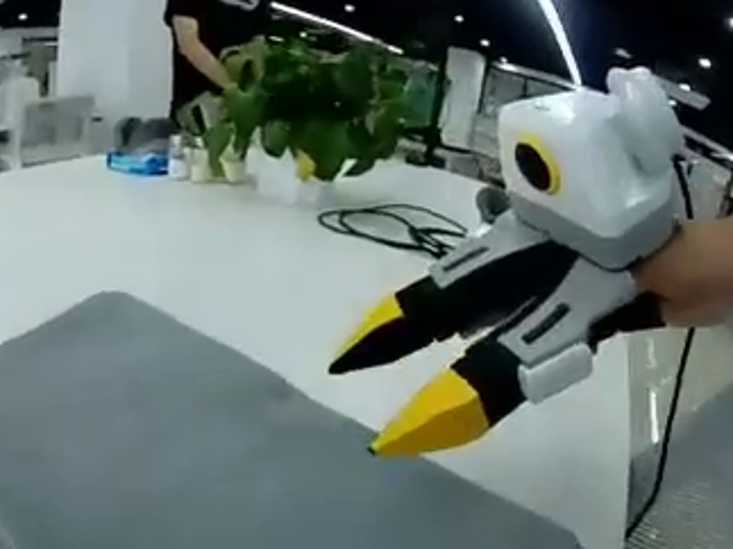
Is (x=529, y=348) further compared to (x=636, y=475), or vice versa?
(x=636, y=475)

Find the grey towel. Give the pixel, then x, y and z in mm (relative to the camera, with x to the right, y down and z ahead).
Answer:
(218,516), at (-65, 108, 189)

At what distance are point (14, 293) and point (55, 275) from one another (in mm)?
52

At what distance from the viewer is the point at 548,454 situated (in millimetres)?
299

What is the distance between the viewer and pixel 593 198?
0.180 metres

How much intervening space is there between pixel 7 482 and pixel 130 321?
16.9cm

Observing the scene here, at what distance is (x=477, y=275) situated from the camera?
242mm

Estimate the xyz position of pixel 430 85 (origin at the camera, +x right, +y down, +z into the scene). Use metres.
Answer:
(0.289, -0.793, 1.887)

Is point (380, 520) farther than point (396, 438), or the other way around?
point (380, 520)

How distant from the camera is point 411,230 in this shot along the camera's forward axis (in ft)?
2.355

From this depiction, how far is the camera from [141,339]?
1.007 feet

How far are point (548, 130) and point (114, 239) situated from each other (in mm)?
482

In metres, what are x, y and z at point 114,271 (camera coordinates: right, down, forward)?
(-0.241, -0.011, 0.423)

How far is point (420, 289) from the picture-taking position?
0.251 meters

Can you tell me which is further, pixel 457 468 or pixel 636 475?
pixel 636 475

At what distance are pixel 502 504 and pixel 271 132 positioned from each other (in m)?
0.613

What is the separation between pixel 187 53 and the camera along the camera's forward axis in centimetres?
145.8

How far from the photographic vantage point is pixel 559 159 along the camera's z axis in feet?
0.613
